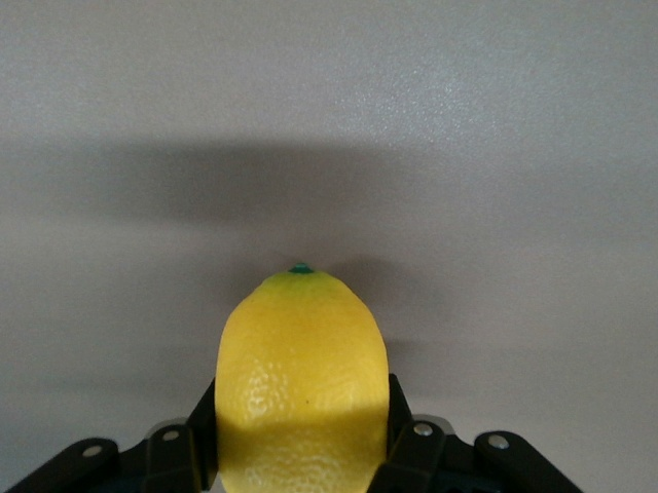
distance from camera to the surface at 302,139 (cm)	14.4
camera range to the surface at 219,212 (cm)	15.2
the surface at 16,381 distance from viewpoint (cm)	17.4
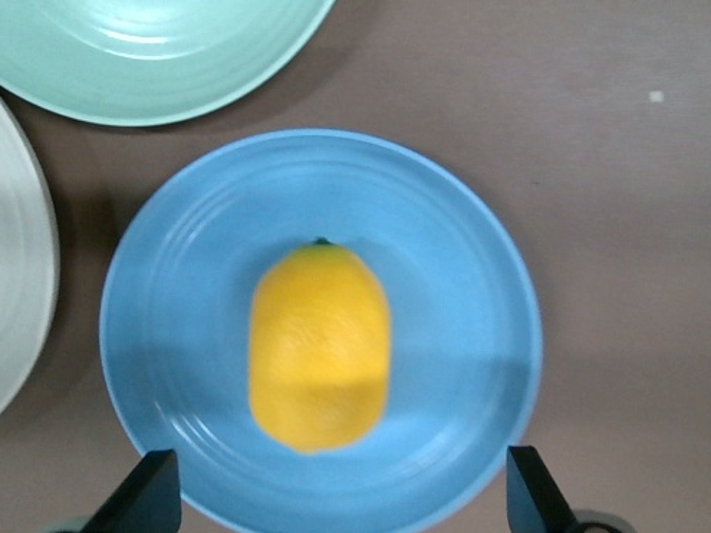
distance from camera to the surface at 536,210 (cm)	25.1
camera range to the surface at 364,341 (cm)	21.9
the surface at 389,71 distance from viewpoint (cm)	24.3
